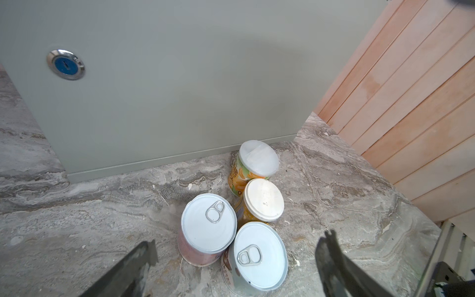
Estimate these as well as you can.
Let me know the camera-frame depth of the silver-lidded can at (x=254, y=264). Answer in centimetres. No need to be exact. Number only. 20
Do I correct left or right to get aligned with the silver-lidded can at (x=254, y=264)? right
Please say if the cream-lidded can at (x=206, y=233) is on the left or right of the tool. left
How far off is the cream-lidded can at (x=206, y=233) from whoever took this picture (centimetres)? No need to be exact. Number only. 21
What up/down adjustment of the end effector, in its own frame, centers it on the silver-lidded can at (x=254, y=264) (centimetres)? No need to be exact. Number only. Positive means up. -12
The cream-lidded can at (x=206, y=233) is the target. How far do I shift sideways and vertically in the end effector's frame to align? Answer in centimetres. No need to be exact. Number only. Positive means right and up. [-3, -9]
